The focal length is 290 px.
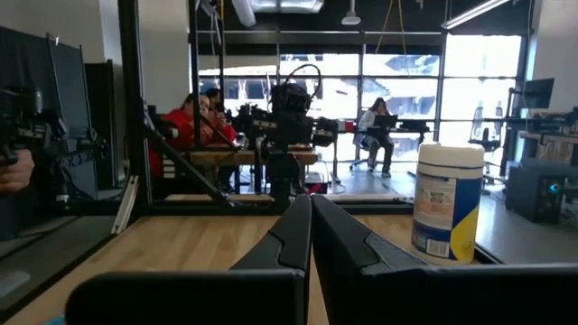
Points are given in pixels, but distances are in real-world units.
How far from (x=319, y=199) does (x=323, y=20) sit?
4.874 metres

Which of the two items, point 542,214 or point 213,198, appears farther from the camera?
point 542,214

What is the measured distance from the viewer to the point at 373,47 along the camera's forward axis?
177.47 inches

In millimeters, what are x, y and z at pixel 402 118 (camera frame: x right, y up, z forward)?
(1729, 625, 4416)

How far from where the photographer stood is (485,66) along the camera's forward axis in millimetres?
4291

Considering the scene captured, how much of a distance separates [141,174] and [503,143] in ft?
14.705

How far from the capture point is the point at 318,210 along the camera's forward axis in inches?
3.57

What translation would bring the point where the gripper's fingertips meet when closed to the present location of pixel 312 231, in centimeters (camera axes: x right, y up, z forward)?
(-0.4, -0.1, -2.8)

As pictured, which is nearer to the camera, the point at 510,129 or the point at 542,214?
the point at 542,214

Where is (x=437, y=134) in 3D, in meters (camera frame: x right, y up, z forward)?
(2.319, 0.391, 4.525)

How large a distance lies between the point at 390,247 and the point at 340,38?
16.018ft

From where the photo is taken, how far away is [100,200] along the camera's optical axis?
795mm

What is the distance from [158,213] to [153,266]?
0.886ft

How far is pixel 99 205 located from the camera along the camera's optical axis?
0.783 m

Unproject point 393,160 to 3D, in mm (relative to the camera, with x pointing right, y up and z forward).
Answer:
(1600, 1, 4442)

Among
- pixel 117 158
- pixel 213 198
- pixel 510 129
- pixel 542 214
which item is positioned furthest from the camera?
pixel 510 129

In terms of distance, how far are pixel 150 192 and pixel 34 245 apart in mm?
2439

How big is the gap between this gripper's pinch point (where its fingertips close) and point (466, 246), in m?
0.515

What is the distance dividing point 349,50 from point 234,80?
71.97 inches

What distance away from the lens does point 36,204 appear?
2.491ft

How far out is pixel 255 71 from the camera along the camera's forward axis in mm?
4541

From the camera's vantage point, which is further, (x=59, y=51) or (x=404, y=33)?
(x=404, y=33)

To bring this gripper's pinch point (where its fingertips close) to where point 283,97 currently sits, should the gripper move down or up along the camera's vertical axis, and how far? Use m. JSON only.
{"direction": "up", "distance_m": 0.159}

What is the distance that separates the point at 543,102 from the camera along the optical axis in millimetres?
3417

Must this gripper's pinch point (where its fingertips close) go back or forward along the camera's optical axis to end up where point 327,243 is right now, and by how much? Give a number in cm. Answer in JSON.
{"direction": "back", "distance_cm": 2.7}

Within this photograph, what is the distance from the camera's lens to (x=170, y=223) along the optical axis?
27.93 inches

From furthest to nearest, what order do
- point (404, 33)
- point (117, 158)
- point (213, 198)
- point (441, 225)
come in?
point (404, 33)
point (117, 158)
point (213, 198)
point (441, 225)
